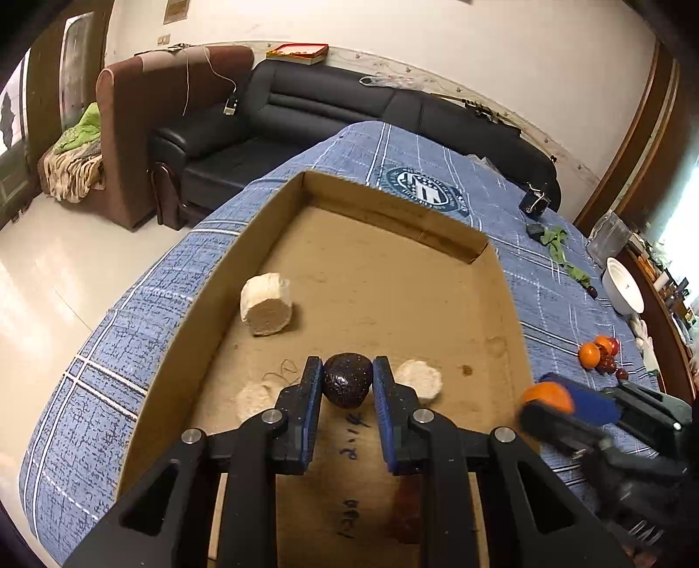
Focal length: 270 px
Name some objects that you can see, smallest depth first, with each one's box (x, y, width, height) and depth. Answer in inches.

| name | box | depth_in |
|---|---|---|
| orange fruit | [523, 381, 51, 33] | 3.8 |
| white corn cob piece | [235, 380, 50, 43] | 4.1 |
| white corn cob piece | [240, 273, 52, 63] | 5.5 |
| white corn cob piece | [394, 360, 48, 45] | 5.7 |
| cardboard box | [120, 172, 412, 395] | 8.5 |
| green cloth | [540, 226, 50, 62] | 16.8 |
| black leather sofa | [149, 60, 412, 169] | 37.3 |

